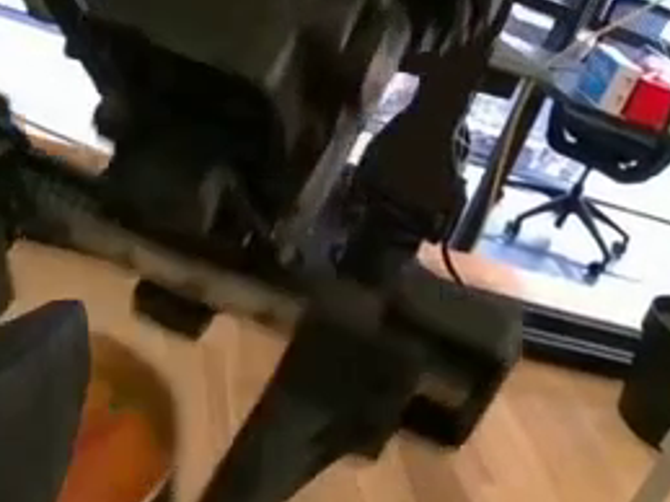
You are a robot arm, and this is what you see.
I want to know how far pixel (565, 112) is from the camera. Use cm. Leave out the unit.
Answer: 284.2
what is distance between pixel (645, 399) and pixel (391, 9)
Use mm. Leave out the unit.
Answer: 582
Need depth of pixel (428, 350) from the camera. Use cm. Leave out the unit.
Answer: 19.9
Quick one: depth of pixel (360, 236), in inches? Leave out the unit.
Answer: 27.4
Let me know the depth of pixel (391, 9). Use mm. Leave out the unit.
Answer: 216
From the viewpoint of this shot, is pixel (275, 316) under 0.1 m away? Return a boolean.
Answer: false
